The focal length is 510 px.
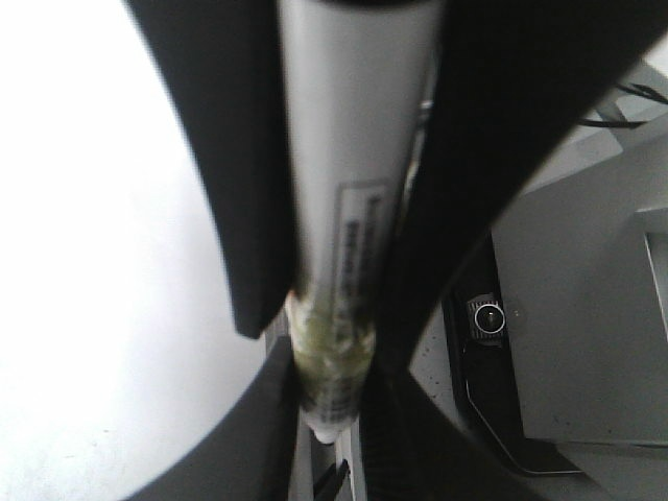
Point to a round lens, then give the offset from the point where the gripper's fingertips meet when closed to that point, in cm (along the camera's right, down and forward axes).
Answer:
(488, 319), offset (28.0, 13.1, 82.0)

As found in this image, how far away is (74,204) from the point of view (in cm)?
21.2

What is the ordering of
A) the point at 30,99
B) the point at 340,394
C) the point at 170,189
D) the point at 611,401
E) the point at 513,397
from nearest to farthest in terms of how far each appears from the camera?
the point at 340,394
the point at 30,99
the point at 170,189
the point at 611,401
the point at 513,397

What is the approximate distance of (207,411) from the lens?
0.227 m

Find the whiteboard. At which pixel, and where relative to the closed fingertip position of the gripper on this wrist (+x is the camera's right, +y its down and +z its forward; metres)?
(105, 261), offset (-0.094, -0.020, 0.098)

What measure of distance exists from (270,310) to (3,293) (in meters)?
0.156

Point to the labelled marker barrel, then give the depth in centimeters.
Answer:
(350, 188), 6.2 centimeters

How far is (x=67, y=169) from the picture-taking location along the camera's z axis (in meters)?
0.214

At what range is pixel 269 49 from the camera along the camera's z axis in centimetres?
5.3

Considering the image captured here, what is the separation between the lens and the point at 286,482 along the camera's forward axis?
65 mm

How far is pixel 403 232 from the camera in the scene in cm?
6.8

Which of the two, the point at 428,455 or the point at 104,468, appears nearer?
the point at 428,455

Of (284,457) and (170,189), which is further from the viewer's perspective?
(170,189)

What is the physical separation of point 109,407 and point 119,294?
44 millimetres

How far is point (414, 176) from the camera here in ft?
0.210

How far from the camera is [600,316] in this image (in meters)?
0.585

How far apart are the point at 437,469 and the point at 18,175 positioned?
0.198 meters

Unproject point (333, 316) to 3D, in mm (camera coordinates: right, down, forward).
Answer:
(0, 13, 79)

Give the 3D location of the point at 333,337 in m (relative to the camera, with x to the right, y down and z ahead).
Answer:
(0.000, 0.017, 0.082)

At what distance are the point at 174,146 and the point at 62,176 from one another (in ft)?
0.171
